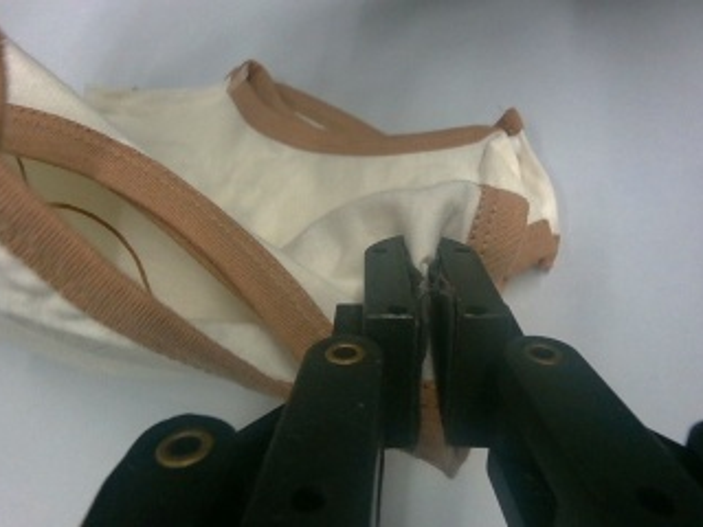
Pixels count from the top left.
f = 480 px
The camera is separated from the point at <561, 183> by 18.1 centimeters.
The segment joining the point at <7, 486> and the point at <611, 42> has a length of 31.4 centimeters.
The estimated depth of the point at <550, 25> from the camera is 21.5 centimeters.
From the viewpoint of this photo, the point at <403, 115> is 21.7 centimeters away.
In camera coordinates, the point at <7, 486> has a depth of 19.7 centimeters.
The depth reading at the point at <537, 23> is 21.8 centimeters.
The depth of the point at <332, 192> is 20.9 centimeters.
